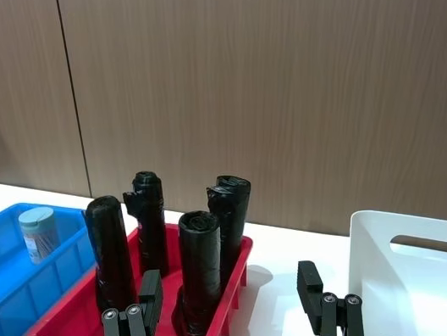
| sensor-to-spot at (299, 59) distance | 527 millimetres |
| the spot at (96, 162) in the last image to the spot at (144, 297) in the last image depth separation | 583 millimetres |
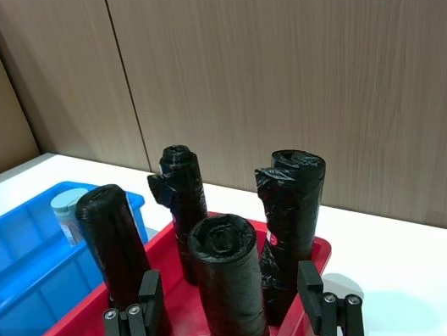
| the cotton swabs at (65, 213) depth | 431 millimetres |
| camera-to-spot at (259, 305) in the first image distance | 453 millimetres |
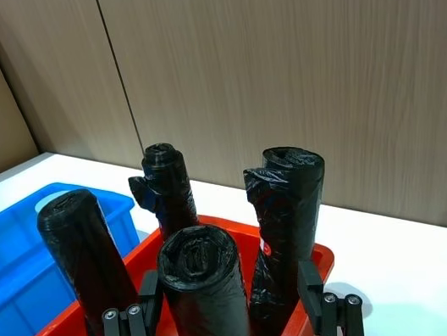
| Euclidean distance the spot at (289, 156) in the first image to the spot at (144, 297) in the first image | 477 millimetres |
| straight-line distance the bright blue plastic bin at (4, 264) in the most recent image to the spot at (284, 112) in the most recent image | 426 millimetres |
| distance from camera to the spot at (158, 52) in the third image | 503 millimetres |
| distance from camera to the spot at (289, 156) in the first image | 588 millimetres |
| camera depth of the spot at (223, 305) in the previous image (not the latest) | 198 millimetres |
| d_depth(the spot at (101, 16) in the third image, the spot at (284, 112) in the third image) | 100 millimetres |
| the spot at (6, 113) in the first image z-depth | 752 millimetres |
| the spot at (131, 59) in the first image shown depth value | 616 millimetres |
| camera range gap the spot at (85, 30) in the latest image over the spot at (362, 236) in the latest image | 172 millimetres |
